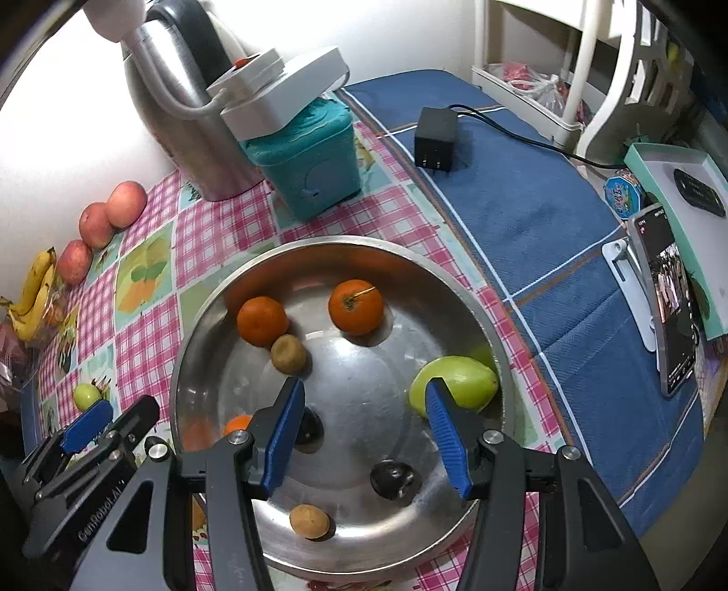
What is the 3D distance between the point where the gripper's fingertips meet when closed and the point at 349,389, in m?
0.061

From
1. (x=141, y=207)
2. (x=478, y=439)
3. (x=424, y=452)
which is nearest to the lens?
(x=478, y=439)

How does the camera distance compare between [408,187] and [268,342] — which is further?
[408,187]

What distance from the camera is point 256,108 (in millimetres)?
134

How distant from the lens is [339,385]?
18.9 centimetres

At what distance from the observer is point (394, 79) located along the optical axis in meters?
0.328

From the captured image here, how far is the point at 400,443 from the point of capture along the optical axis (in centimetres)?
16.9

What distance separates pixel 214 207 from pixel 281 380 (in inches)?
8.66

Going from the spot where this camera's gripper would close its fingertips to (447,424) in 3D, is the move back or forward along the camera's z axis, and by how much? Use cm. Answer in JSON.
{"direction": "back", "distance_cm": 4.7}

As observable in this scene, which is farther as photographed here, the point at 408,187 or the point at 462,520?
the point at 408,187

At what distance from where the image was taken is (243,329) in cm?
18.5

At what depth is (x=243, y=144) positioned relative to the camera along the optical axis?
179mm

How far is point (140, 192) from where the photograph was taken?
0.959 feet

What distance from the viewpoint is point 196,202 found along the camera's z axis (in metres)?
0.288

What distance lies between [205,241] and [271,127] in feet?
0.518

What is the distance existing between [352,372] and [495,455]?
0.135 meters

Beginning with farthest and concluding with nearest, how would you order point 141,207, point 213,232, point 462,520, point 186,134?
point 141,207, point 213,232, point 186,134, point 462,520

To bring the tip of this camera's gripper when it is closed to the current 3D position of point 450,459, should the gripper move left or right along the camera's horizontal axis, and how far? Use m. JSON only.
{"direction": "right", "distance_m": 0.026}

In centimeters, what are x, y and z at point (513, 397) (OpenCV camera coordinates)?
(8.6, 4.8, 13.8)

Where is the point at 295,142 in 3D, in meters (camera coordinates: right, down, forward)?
(-0.046, -0.118, 0.163)

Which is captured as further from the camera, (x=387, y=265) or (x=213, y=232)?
(x=213, y=232)

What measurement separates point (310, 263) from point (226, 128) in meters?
0.171

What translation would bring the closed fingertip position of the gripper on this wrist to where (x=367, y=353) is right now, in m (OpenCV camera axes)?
(0.002, -0.008, 0.064)

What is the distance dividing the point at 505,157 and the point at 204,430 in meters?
0.383

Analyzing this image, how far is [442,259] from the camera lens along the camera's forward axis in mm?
208

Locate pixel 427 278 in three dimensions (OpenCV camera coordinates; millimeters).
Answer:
(41, -22, 175)

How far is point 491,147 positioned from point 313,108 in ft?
0.647
